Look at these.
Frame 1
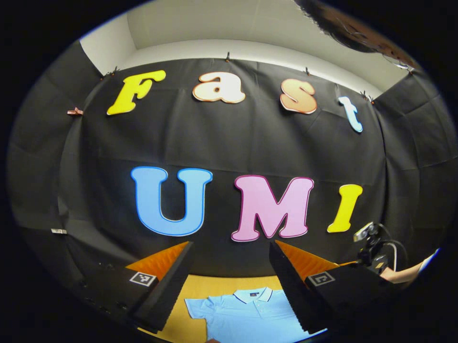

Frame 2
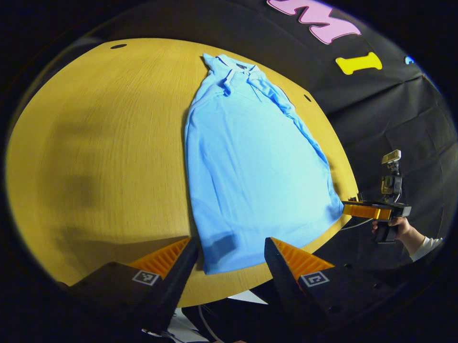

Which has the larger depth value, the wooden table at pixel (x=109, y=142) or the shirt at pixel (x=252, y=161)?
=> Farther: the shirt
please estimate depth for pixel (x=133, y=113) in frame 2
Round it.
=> Close to 16 centimeters.
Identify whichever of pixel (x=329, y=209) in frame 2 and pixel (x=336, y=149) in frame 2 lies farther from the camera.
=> It's pixel (x=336, y=149) in frame 2.
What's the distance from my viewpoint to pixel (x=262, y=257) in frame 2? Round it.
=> I'd say 17 centimeters.
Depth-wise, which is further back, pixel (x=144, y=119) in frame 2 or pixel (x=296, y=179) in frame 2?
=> Farther: pixel (x=296, y=179) in frame 2
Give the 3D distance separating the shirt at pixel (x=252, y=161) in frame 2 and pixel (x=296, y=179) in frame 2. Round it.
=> About 11 centimeters apart.
